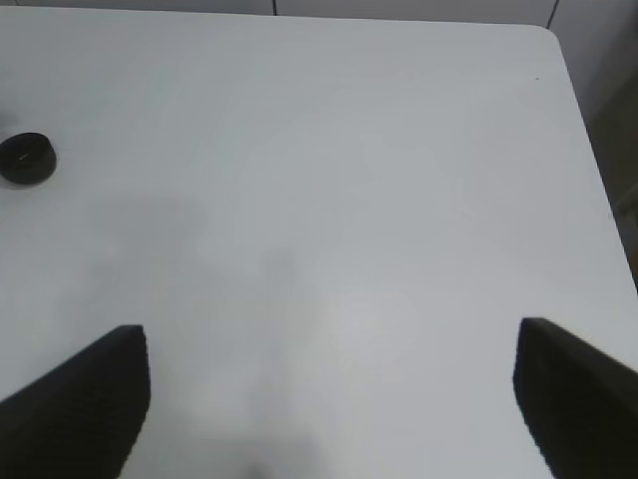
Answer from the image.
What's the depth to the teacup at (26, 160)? It's about 50.3 cm away.
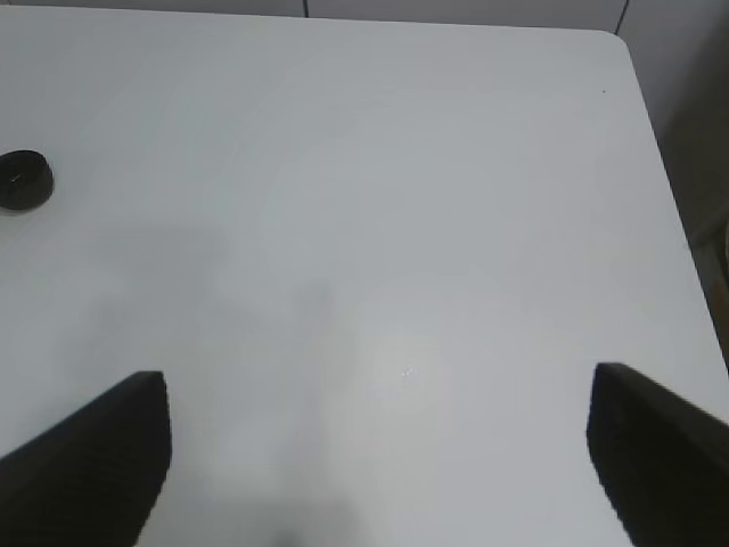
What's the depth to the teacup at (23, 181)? It's about 49.9 cm away.
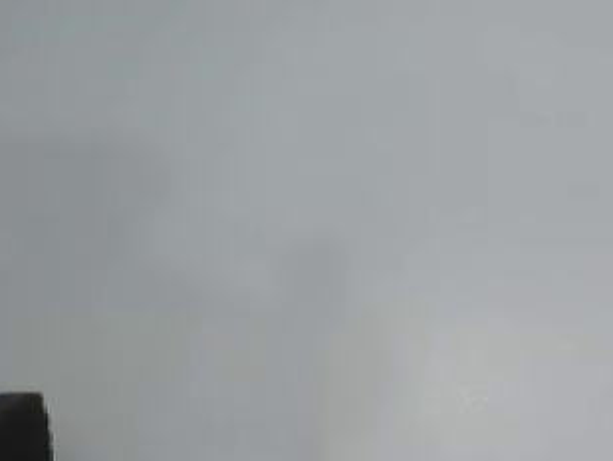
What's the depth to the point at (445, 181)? It's about 49.6 cm away.
